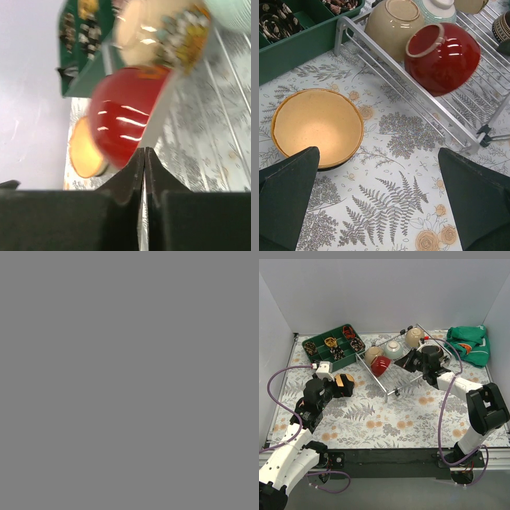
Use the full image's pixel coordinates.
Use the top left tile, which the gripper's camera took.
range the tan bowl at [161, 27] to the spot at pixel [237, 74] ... 4 inches
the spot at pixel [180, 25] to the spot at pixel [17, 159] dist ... 26 inches
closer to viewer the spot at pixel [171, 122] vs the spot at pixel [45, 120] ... the spot at pixel [171, 122]
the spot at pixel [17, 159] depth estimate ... 28 inches
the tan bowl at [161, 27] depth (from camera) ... 8 inches
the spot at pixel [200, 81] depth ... 12 inches
